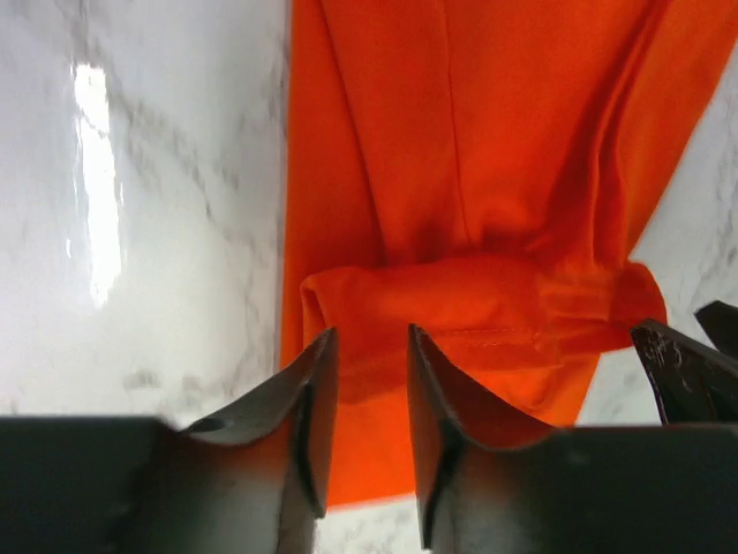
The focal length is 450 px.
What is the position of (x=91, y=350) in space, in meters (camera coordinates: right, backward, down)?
(-0.116, -0.184, 0.029)

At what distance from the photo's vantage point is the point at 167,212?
0.548 feet

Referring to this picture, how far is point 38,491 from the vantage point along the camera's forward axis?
0.031 metres

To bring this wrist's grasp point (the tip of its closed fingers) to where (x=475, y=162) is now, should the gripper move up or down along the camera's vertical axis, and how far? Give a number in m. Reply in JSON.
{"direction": "up", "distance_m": 0.065}

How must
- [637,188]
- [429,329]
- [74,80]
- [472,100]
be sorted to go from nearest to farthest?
[74,80] < [472,100] < [429,329] < [637,188]

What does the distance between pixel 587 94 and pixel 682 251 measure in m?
0.160

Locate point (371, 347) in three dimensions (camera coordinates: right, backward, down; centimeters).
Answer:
(-0.1, -18.6, 2.8)

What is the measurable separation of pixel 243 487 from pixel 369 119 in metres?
0.136

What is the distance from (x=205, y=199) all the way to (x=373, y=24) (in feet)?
0.279

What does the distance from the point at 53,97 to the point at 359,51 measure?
9.7 cm

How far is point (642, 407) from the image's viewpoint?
358mm

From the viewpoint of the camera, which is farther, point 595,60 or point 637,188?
point 637,188

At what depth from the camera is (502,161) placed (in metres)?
0.180

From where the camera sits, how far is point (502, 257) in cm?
19.4

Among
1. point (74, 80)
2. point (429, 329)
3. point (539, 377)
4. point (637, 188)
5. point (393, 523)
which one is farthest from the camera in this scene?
point (393, 523)

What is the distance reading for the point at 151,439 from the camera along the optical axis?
0.033m

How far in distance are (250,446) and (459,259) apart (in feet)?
0.505

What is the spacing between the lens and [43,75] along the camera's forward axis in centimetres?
13.6

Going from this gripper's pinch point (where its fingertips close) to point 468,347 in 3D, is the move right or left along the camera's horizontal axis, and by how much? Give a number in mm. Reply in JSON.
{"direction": "right", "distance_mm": 42}

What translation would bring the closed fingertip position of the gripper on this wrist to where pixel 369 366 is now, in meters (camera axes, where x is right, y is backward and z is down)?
(-0.001, -0.041, 0.018)

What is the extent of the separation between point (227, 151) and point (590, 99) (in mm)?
139

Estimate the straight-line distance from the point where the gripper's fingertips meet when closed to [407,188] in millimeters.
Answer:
60

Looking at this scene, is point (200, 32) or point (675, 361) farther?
point (675, 361)

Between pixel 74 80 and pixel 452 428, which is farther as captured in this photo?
pixel 74 80

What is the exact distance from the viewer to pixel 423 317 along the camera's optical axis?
185 mm

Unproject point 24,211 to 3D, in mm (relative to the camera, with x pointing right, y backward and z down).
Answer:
(-119, -152, -23)

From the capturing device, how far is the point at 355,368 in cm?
18.9
